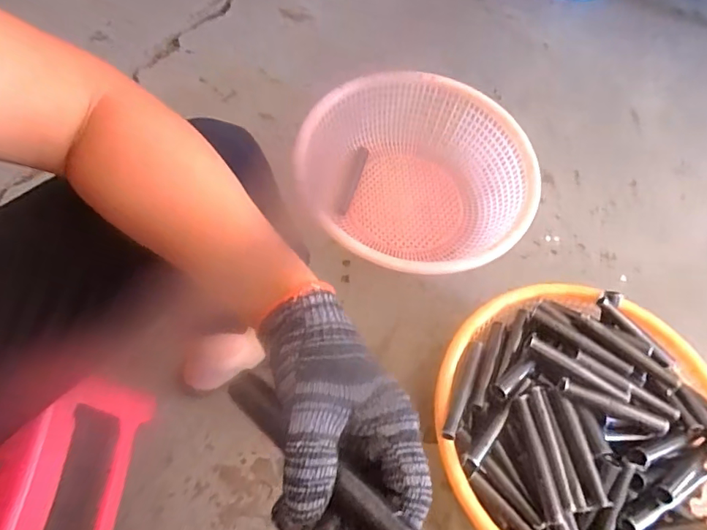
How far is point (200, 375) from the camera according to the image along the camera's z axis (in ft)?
2.231

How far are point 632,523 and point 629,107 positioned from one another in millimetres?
867

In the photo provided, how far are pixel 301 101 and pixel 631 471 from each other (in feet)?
2.908

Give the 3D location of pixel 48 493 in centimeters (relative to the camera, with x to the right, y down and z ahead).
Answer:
(-30.2, 22.6, 49.6)

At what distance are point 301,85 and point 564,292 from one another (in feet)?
2.245

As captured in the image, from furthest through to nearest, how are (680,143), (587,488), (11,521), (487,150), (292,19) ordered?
(292,19)
(680,143)
(487,150)
(587,488)
(11,521)

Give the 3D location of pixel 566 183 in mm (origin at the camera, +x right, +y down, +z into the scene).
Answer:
(419, -160, 987)

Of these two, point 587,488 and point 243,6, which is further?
point 243,6

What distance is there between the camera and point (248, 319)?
31.0cm

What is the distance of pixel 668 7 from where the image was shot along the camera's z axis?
1.269 meters

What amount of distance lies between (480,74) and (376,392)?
1.032 metres

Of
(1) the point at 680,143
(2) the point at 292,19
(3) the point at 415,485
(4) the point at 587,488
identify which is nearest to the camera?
(3) the point at 415,485

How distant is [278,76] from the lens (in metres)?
1.088

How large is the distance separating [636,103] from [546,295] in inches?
24.77

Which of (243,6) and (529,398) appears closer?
(529,398)

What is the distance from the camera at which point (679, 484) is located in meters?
0.632

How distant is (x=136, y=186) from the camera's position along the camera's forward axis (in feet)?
1.003

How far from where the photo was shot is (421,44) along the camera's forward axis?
3.709ft

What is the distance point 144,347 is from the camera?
29.32 inches

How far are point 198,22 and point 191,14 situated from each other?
0.177ft

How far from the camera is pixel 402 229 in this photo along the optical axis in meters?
0.920

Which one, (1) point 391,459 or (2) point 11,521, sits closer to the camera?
(1) point 391,459

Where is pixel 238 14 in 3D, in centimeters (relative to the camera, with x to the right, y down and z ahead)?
(-26.6, -58.0, 116.1)
